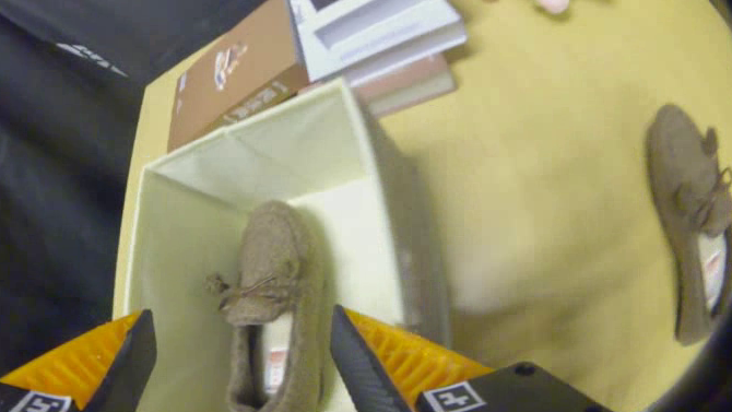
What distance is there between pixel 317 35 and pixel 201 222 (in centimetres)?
24.2

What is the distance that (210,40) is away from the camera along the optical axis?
0.721 m

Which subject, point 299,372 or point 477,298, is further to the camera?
point 477,298

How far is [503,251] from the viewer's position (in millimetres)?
298

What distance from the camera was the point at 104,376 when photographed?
0.074 m

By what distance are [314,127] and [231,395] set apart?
0.264 metres

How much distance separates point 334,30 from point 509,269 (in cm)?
30.4

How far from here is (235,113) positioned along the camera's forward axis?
41.6 cm

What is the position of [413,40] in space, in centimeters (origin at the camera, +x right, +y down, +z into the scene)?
(5.8, -17.9, 31.8)

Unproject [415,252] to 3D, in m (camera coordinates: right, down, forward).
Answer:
(0.030, 0.031, 0.206)

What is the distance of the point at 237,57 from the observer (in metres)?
0.431

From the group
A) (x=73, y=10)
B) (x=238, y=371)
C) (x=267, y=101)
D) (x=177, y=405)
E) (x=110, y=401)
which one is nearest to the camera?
(x=110, y=401)

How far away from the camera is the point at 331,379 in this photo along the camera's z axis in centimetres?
27.6

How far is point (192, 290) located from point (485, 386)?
0.254m

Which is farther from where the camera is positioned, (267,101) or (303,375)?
(267,101)

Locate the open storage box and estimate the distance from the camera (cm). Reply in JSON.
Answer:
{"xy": [193, 209], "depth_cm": 28.9}

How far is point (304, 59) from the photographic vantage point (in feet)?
1.204

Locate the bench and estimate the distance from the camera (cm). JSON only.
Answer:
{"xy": [543, 133], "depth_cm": 31.6}

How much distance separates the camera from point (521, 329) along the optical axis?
267 mm
